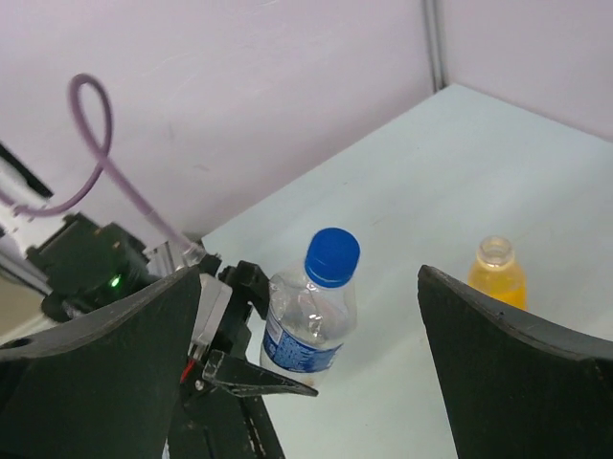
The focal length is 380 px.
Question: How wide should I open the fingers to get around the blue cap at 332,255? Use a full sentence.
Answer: Measured across, the blue cap at 332,255 comes to 28 mm.

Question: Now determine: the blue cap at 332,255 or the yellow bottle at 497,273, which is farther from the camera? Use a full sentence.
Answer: In terms of distance to the camera, between the blue cap at 332,255 and the yellow bottle at 497,273 the larger belongs to the yellow bottle.

